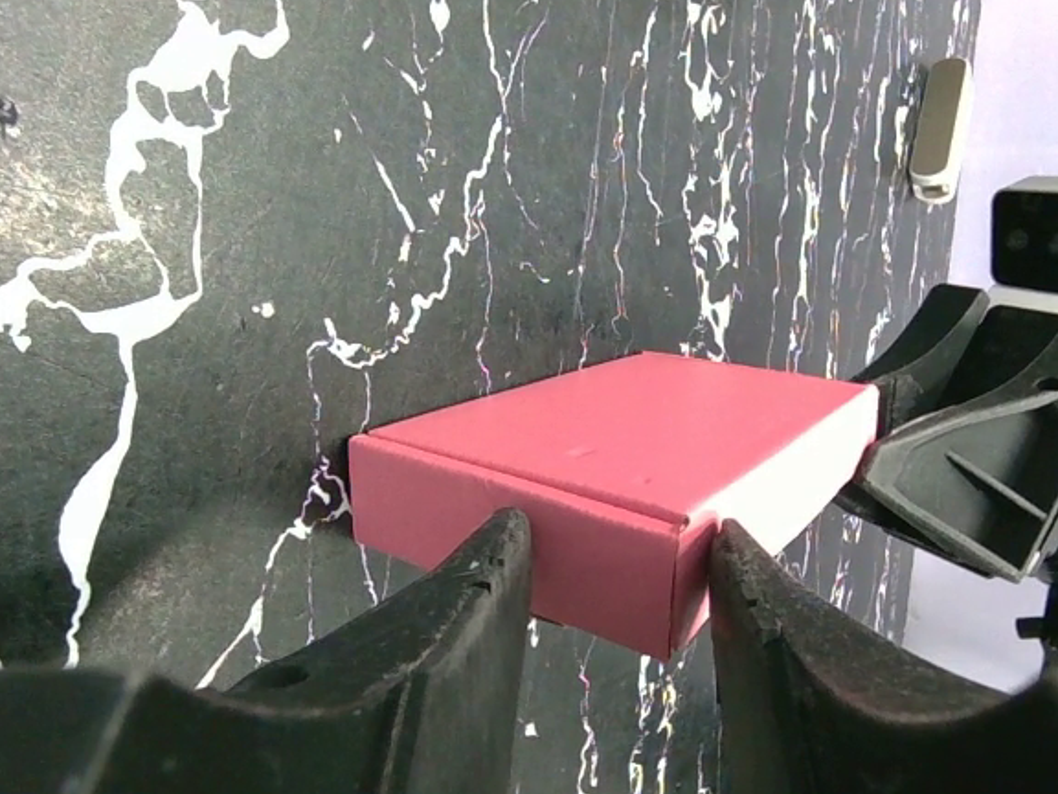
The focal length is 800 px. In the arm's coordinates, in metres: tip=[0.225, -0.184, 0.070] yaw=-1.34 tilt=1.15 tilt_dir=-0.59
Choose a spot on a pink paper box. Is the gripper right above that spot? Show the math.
Pink paper box: at (645, 447)
Going straight down, the gripper lands at: (382, 479)
Gap right in the image ≈ 0.021 m
Gap up in the image ≈ 0.010 m
Image right, in the arm's axes = (cos(yaw), sin(yaw)) = (cos(-1.34), sin(-1.34)) = (0.229, -0.973)
Image up, in the arm's axes = (-sin(yaw), cos(yaw)) = (0.973, 0.229)
Move = gap right × image right + gap up × image up = 0.021 × (0.229, -0.973) + 0.010 × (0.973, 0.229) = (0.015, -0.018) m
New position = tip + move = (0.225, -0.184) + (0.015, -0.018) = (0.240, -0.202) m
Length of the move = √(0.015² + (-0.018)²) = 0.023 m
Lined up (within 0.02 m)? 0.023 ≥ 0.02, so no
